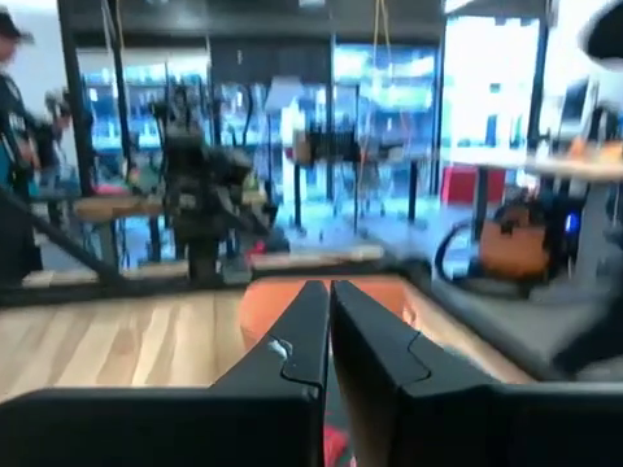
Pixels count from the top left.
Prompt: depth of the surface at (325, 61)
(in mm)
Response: approximately 4349 mm

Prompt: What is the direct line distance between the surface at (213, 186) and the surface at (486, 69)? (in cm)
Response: approximately 466.2 cm

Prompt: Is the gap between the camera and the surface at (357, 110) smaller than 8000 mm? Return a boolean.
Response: true

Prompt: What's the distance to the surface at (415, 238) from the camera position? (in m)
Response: approximately 4.150 m

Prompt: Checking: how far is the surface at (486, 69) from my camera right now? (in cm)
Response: approximately 449.2 cm

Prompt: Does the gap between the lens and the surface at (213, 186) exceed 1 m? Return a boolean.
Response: false

